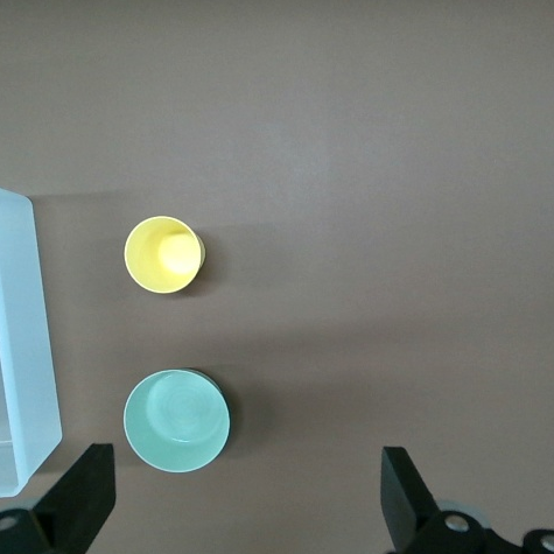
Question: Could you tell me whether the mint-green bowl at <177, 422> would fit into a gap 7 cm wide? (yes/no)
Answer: no

